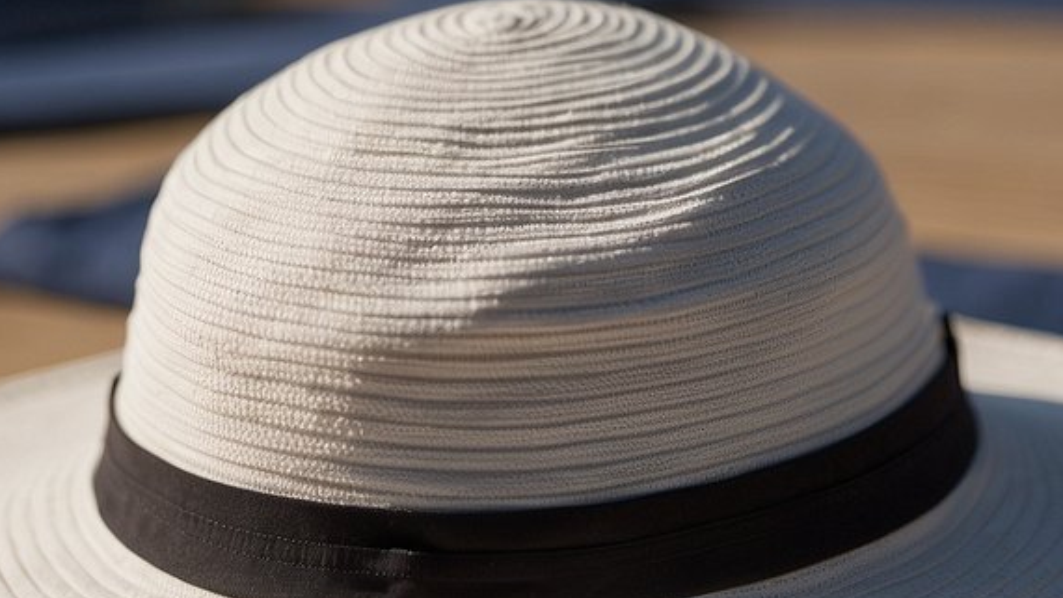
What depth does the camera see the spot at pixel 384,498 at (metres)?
0.766
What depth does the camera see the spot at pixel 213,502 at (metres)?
0.786
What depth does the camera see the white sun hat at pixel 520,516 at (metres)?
0.755
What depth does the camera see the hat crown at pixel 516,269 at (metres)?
0.751
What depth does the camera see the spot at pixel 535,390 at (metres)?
0.754
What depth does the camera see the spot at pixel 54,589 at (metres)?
0.801
